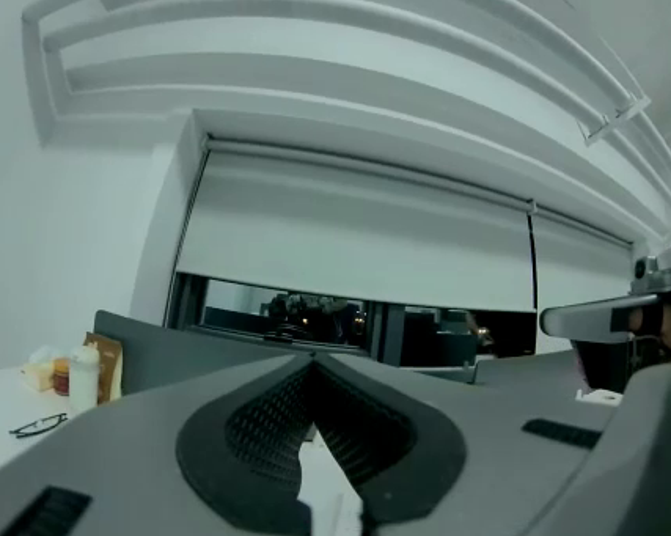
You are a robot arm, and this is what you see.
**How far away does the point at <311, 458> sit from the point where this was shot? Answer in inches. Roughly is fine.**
Depth: 20 in.

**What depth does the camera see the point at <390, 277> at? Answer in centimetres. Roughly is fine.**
It's roughly 96 cm from the lens.

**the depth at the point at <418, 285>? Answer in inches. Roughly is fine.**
Maybe 38 in.

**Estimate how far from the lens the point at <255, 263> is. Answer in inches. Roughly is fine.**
The point at <255, 263> sits about 34 in away.

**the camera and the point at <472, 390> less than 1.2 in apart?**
no

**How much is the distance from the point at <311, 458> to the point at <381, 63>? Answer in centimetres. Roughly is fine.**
Around 128 cm.

